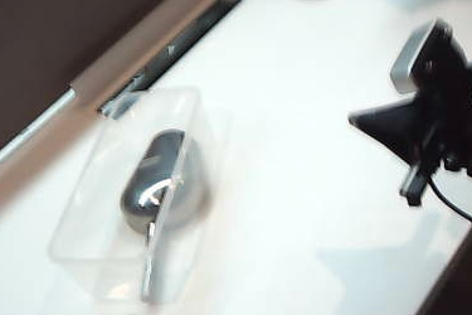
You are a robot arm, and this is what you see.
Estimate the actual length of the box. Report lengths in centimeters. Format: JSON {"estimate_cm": 33.0}
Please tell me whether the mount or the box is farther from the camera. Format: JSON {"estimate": "box"}
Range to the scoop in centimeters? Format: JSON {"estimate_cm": 75.5}
